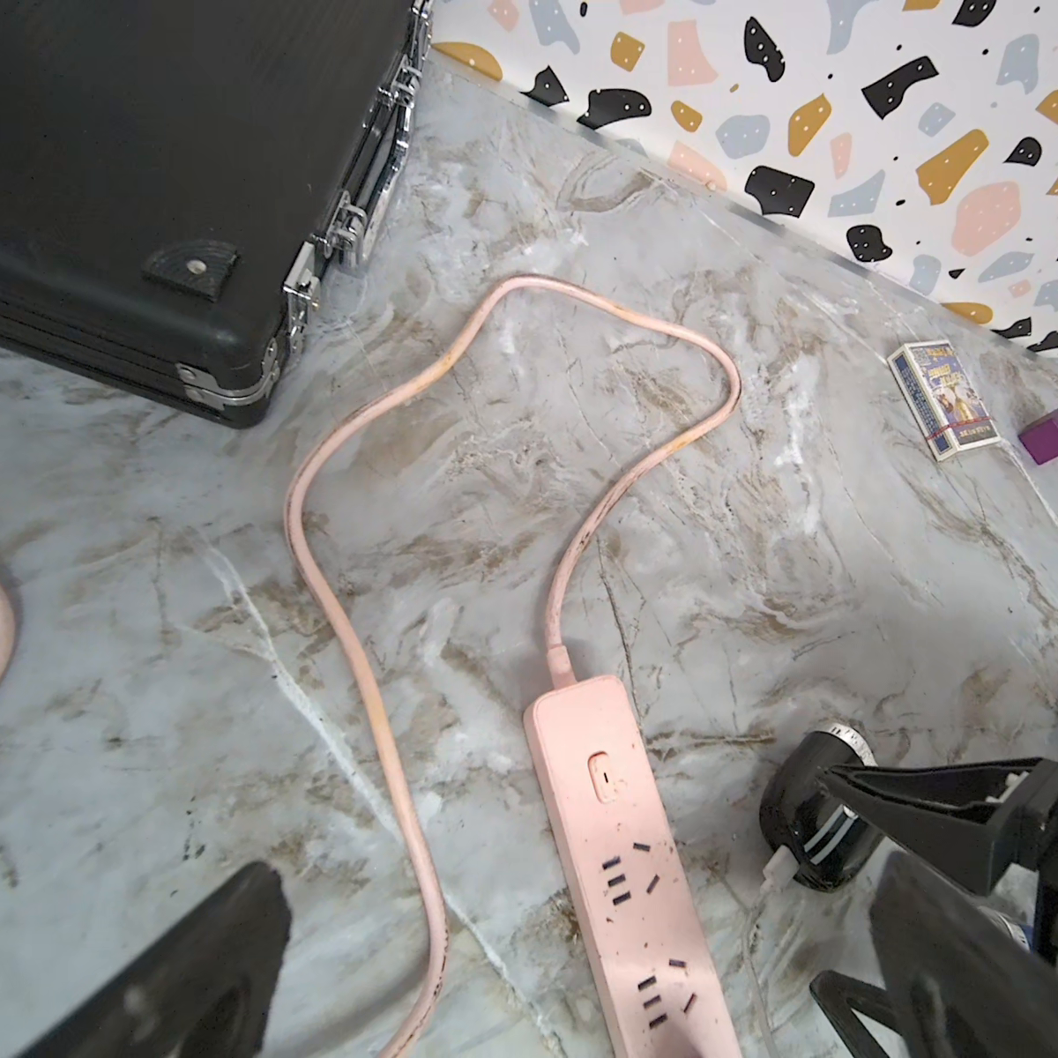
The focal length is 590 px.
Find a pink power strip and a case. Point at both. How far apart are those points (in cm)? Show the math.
Pink power strip: at (656, 979), depth ~ 22.8 cm
Case: at (98, 182), depth ~ 21.2 cm
Gap across the image ~ 34.3 cm
Depth gap = 22.8 - 21.2 = 1.6 cm
Straight-line distance = sqrt(gap across the image**2 + depth gap**2) = sqrt(34.3**2 + 1.6**2) = 34.3 cm
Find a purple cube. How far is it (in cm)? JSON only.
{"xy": [1050, 435], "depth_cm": 48.8}
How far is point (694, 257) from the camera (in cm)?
42.1
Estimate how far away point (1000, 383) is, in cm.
52.9
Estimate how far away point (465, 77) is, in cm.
40.3
